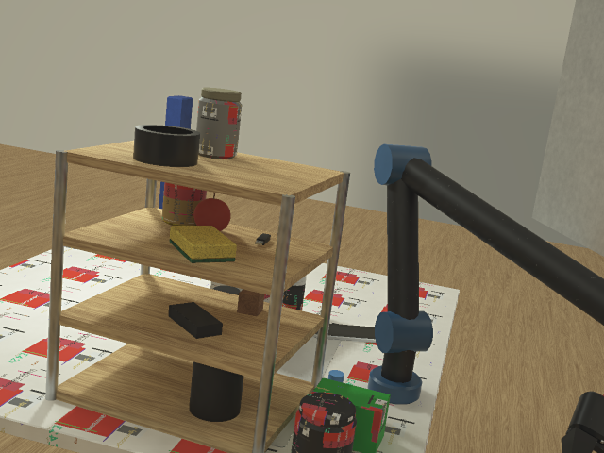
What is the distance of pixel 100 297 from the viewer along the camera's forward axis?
1298 millimetres

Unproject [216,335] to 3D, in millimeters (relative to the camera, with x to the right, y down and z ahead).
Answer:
(-136, 174, 1197)

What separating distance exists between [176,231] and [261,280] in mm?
183

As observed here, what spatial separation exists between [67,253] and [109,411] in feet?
2.825

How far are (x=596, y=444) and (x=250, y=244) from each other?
60.7cm

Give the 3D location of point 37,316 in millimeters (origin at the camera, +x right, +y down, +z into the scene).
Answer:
(-546, 186, 1558)

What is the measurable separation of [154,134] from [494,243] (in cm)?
57.0

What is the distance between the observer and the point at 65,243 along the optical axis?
1.173 metres

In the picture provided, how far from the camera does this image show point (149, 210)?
138.7cm

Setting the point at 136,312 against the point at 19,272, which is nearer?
the point at 136,312

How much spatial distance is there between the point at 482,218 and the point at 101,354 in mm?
749

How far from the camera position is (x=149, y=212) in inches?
54.07

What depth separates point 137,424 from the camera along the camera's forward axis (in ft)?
3.912

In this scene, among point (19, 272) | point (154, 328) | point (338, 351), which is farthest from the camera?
point (19, 272)

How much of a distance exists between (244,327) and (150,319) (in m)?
0.154

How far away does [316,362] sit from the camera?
1351mm

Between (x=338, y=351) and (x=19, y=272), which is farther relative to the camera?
(x=19, y=272)

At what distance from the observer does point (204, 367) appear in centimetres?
117.8

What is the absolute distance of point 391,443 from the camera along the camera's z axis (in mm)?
1226

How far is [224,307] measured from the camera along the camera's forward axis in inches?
52.11

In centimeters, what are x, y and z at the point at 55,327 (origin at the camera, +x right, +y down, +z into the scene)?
(-39.3, 16.0, 120.3)

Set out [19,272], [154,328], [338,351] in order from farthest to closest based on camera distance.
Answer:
[19,272] → [338,351] → [154,328]
